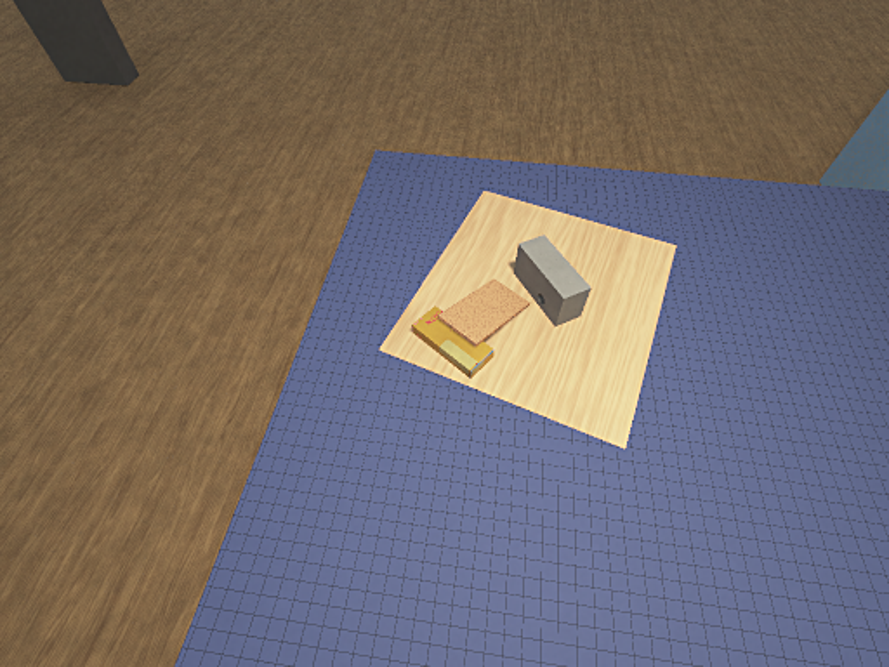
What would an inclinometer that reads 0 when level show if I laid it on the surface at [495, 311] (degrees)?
10

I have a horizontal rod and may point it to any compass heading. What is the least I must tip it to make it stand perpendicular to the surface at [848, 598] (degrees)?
90

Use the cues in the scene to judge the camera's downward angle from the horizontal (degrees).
54

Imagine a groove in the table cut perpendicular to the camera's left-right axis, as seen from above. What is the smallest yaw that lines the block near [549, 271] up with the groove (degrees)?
25

